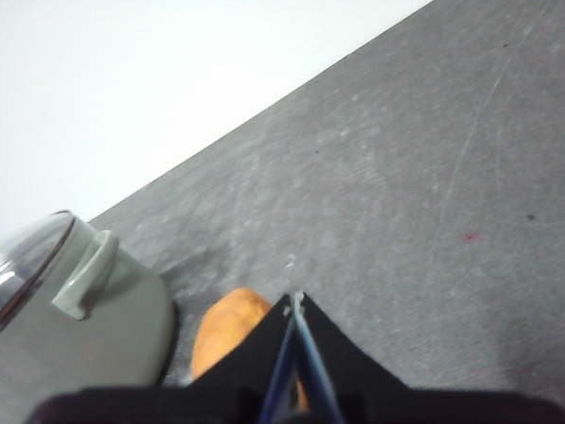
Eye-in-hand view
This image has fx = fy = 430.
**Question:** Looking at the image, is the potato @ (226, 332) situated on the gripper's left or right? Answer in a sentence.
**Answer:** The side of the gripper that the potato @ (226, 332) is on is the left.

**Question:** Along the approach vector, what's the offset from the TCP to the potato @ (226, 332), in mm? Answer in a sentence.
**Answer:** For the fingertips to be even with the potato @ (226, 332), the arm must advance 110 millimetres.

